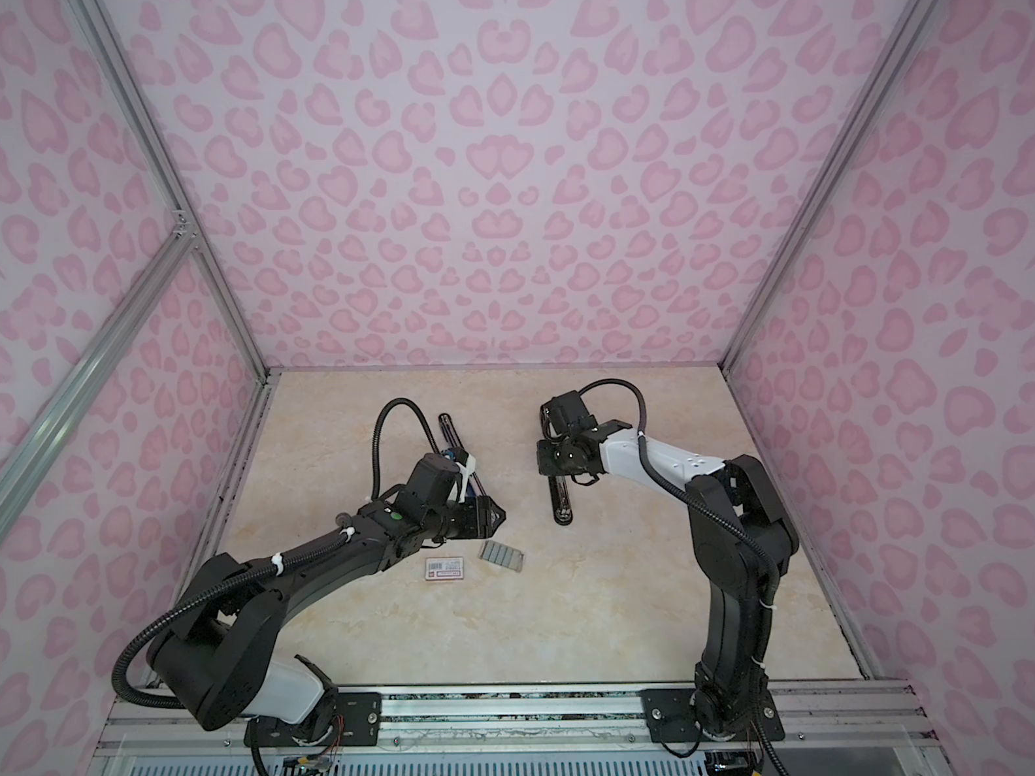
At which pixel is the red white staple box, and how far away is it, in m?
(436, 568), 0.888 m
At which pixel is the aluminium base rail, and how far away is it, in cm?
(396, 729), 74.4 cm
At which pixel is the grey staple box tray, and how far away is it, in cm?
(502, 554), 91.8 cm
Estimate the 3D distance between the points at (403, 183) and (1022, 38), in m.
0.869
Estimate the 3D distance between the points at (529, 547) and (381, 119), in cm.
81.1
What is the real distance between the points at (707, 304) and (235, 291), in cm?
107.0
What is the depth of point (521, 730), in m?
0.741
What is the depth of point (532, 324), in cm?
116.9
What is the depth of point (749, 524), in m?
0.543
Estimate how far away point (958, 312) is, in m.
0.698
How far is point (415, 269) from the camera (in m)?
1.056
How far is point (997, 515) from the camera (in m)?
0.655
